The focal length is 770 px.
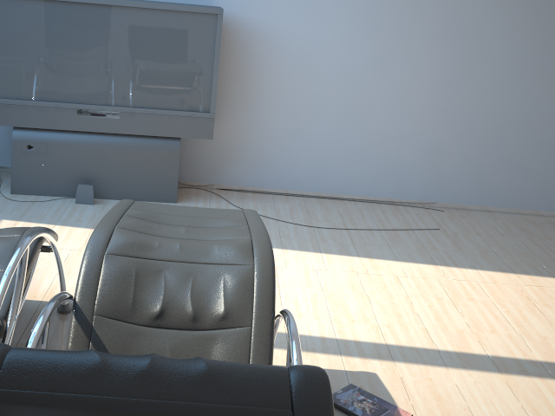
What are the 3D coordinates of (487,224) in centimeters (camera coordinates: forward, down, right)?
(605, 12, 163)

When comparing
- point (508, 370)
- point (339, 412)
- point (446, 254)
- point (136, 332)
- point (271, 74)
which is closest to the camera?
point (136, 332)

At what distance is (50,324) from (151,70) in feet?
7.78

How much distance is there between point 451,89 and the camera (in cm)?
608

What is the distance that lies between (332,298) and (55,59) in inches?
104

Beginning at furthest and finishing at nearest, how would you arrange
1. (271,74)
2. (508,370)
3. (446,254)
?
(271,74), (446,254), (508,370)

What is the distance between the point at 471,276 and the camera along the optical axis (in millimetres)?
4904

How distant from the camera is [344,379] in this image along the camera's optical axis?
3.49 m

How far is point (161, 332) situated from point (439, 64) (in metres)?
4.03

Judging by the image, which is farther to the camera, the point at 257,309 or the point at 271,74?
the point at 271,74

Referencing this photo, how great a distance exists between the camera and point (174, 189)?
5.70 meters

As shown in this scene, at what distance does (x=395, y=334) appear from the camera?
4.00 m

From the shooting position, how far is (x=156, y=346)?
2647 mm

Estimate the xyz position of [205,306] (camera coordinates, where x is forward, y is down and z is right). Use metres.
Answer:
(2.74, 0.35, -0.26)

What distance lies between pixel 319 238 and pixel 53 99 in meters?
2.14

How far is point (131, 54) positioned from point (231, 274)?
3030 mm

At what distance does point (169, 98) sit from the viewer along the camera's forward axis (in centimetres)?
554

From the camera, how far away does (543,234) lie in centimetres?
594

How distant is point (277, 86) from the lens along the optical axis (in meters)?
5.99

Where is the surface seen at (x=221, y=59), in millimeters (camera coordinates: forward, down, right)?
(5900, -1150, -433)

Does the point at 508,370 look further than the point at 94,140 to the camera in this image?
No

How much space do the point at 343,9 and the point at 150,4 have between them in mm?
1497

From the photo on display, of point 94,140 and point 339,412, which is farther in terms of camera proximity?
point 94,140
